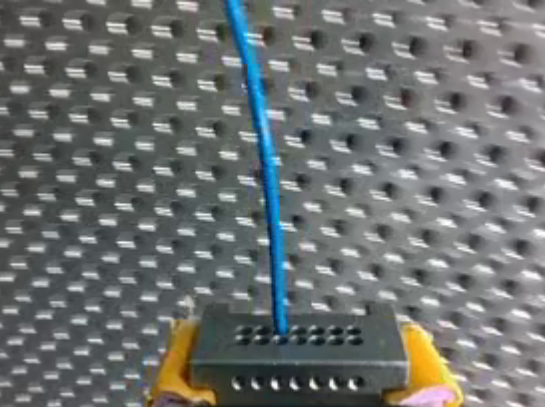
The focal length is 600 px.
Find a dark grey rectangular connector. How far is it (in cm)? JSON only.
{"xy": [336, 364], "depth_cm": 11.1}
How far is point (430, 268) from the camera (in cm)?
27.6
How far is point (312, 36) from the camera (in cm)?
24.4
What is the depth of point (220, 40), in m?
0.250
